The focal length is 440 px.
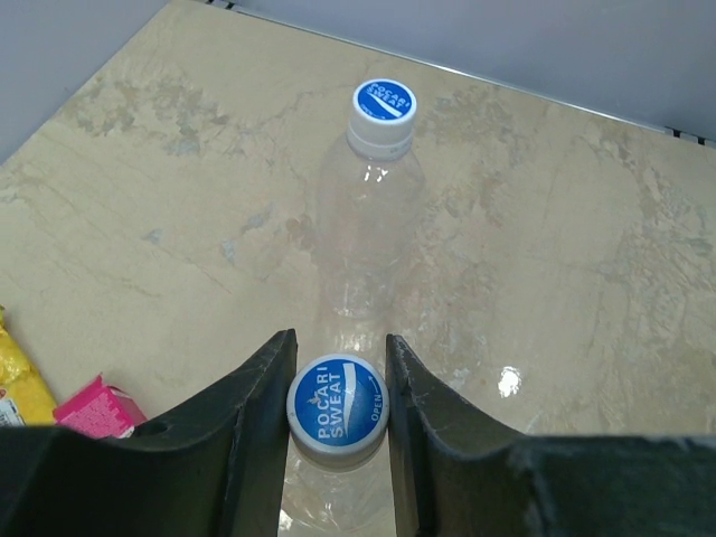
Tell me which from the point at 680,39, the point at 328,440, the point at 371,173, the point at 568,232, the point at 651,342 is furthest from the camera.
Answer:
the point at 680,39

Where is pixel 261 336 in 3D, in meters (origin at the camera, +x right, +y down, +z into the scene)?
(-0.085, 0.052, 0.357)

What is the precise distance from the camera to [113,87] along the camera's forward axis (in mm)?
481

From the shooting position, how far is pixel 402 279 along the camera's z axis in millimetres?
391

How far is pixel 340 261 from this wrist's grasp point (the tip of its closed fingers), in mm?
148

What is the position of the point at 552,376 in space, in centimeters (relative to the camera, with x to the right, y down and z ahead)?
(15.3, 8.6, 35.6)

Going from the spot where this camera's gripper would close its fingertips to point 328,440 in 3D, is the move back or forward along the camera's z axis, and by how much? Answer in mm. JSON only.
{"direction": "back", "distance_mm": 33}

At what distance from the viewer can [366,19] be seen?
56.9 centimetres

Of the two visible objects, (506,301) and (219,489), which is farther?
(506,301)

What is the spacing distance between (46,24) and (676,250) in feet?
2.16

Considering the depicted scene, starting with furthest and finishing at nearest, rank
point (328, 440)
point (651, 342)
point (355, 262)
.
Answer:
point (651, 342) → point (355, 262) → point (328, 440)

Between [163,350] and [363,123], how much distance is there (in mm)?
256

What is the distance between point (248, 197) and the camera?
0.42 metres

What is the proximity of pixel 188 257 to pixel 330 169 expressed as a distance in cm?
21.0

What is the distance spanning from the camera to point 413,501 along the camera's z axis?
73mm

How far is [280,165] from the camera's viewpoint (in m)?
0.44

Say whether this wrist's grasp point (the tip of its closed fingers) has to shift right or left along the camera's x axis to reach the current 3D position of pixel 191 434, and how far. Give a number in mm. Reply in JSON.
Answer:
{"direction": "left", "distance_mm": 20}

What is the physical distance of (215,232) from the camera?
0.40m

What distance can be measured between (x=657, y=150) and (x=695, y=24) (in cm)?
12.7

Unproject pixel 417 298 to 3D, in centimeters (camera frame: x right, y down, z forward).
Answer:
(4.6, 2.3, 38.3)

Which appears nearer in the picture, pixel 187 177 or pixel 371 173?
pixel 371 173

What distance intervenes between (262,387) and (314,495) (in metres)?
0.24

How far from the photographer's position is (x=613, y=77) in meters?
0.52

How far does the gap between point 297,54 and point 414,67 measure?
145 mm

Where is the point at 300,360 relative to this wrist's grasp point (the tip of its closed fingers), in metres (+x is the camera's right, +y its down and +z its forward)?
(-0.044, 0.047, 0.201)

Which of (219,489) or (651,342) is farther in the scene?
(651,342)

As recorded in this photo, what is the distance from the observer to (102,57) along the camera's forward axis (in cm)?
49.6
